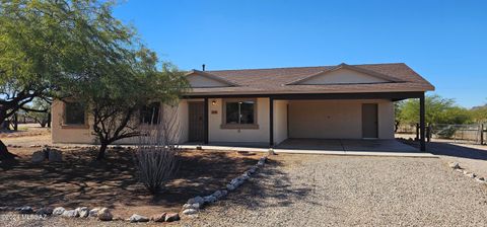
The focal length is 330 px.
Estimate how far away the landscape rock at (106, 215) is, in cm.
522.3
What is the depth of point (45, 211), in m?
5.480
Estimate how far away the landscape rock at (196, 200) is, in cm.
592.6
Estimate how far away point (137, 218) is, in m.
5.117
